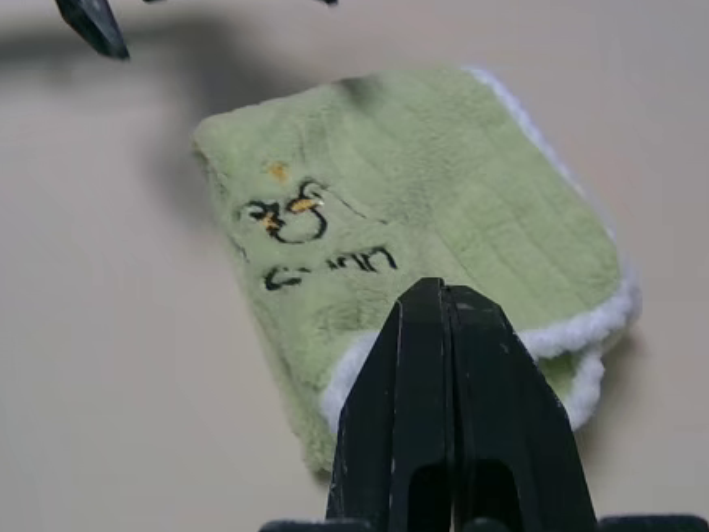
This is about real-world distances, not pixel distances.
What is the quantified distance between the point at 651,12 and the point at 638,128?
0.158m

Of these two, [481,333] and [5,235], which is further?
[5,235]

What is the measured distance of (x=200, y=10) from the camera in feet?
1.353

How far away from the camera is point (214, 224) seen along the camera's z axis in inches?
11.33

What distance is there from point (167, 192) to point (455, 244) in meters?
0.142

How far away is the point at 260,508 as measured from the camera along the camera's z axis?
207 mm

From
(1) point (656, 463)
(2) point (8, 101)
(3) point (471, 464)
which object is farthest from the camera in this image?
(2) point (8, 101)

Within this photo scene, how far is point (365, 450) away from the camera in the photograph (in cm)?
8.4

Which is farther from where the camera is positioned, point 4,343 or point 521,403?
point 4,343

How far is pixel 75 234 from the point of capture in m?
0.279

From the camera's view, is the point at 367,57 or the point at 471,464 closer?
the point at 471,464

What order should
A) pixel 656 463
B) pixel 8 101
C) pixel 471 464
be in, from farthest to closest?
pixel 8 101 → pixel 656 463 → pixel 471 464

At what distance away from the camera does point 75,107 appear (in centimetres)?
33.7

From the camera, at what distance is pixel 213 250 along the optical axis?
0.911 feet

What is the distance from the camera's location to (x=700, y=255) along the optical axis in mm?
296

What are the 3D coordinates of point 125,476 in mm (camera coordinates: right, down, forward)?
(-75, 69, 212)

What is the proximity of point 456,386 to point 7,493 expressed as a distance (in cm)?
18.0

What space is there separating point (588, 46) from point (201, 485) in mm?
366

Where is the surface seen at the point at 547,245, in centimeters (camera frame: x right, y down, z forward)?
(7.1, -0.7, 23.3)

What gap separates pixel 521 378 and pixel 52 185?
26.9 centimetres

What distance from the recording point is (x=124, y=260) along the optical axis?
27.1cm

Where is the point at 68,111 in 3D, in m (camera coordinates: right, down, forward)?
(-0.149, -0.081, 0.335)

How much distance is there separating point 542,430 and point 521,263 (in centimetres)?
15.1
